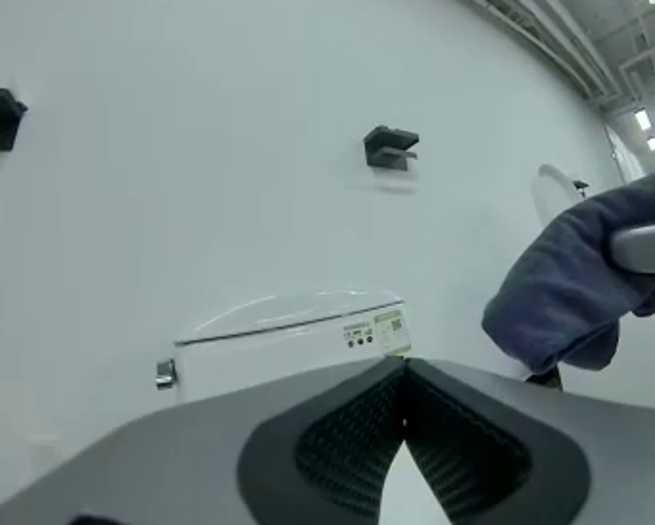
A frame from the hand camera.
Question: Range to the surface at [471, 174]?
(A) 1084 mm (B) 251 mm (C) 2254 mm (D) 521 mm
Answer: (A) 1084 mm

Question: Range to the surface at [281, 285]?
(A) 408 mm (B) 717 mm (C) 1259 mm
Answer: (B) 717 mm

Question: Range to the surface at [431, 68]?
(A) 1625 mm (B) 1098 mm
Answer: (B) 1098 mm

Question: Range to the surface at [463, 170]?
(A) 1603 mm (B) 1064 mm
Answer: (B) 1064 mm

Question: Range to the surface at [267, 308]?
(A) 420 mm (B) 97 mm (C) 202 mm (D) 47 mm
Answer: (A) 420 mm

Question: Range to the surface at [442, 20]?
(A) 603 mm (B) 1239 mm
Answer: (B) 1239 mm

